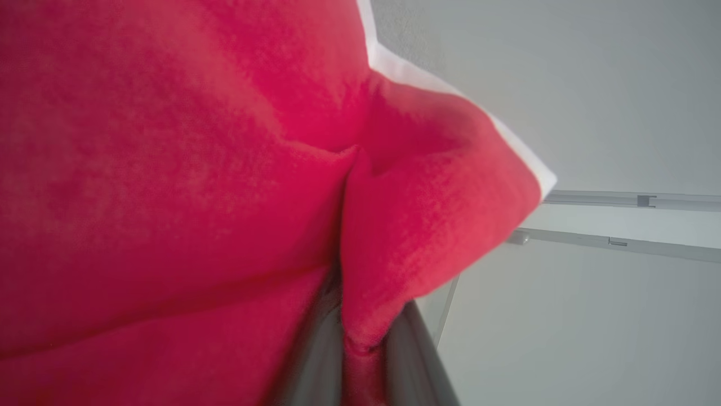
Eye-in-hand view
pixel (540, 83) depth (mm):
473
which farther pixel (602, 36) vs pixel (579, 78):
pixel (579, 78)
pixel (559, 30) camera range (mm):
392
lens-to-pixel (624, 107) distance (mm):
446
